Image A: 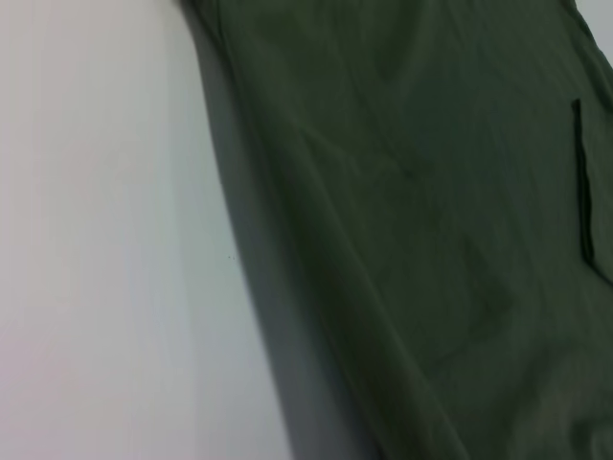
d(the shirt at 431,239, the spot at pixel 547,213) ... 0.13 m.
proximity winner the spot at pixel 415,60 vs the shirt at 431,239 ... The shirt at 431,239.
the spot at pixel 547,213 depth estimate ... 0.37 m.
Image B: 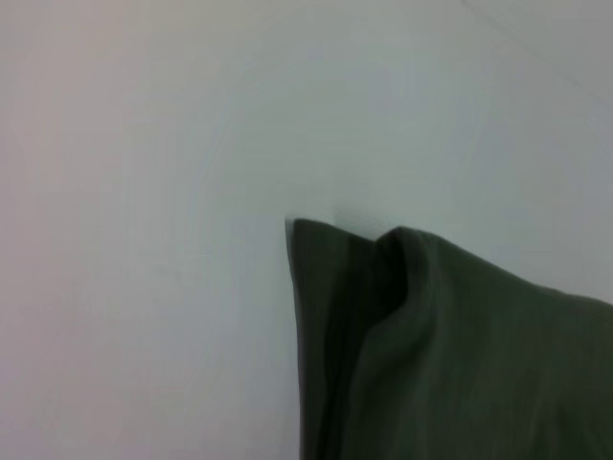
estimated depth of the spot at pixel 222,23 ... 0.27 m.
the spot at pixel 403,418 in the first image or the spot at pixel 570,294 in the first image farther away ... The spot at pixel 570,294 in the first image.
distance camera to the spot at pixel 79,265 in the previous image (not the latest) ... 0.18 m.
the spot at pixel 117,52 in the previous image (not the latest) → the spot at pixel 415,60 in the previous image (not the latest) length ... 0.19 m.
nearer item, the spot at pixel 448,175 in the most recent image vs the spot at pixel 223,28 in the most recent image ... The spot at pixel 223,28 in the most recent image.
